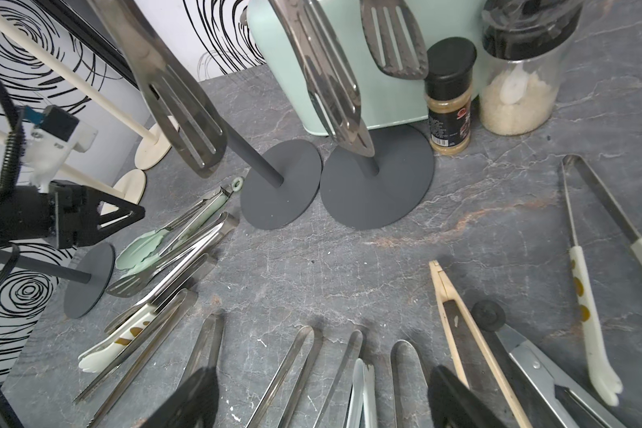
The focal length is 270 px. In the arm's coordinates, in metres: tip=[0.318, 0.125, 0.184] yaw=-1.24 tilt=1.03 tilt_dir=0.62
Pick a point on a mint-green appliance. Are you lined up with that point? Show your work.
Mint-green appliance: pixel (444, 5)
Going straight down, the gripper lands at: (410, 383)
Error right in the image ≈ 0.083 m
Error up in the image ≈ 0.244 m
Image right, in the arm's axes = (cos(yaw), sin(yaw)) = (cos(-1.24), sin(-1.24)) = (0.325, -0.946)
Image up, in the arm's axes = (-sin(yaw), cos(yaw)) = (0.946, 0.325)
Move = error right · image right + error up · image up = 0.083 · (0.325, -0.946) + 0.244 · (0.946, 0.325) = (0.258, 0.001) m
Target = tip + move = (0.318, 0.125) + (0.258, 0.001) = (0.576, 0.126) m
Distance to move = √(0.258² + 0.001²) = 0.258 m
Lined up (within 0.02 m)? 0.258 ≥ 0.02, so no
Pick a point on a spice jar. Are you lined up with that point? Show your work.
Spice jar: pixel (452, 54)
Going straight down, the gripper lands at: (410, 383)
Error right in the image ≈ 0.082 m
Error up in the image ≈ 0.213 m
Image right, in the arm's axes = (cos(yaw), sin(yaw)) = (cos(-1.24), sin(-1.24)) = (0.325, -0.946)
Image up, in the arm's axes = (-sin(yaw), cos(yaw)) = (0.946, 0.325)
Move = error right · image right + error up · image up = 0.082 · (0.325, -0.946) + 0.213 · (0.946, 0.325) = (0.228, -0.008) m
Target = tip + move = (0.318, 0.125) + (0.228, -0.008) = (0.546, 0.117) m
Distance to move = √(0.228² + (-0.008)²) = 0.228 m
Lined up (within 0.02 m)? 0.228 ≥ 0.02, so no
